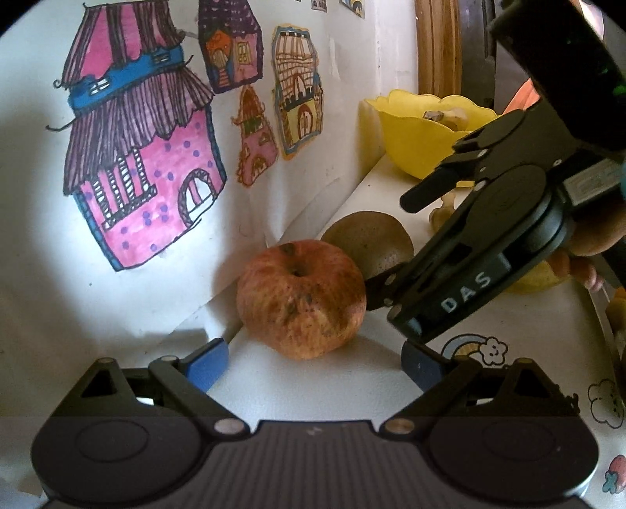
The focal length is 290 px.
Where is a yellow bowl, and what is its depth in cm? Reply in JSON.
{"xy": [416, 142], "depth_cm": 30.0}
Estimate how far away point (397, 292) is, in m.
0.134
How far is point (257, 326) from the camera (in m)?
0.134
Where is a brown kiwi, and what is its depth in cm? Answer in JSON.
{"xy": [375, 239], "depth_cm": 18.0}
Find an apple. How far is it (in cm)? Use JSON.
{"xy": [301, 294], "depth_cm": 12.8}
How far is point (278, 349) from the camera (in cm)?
14.0
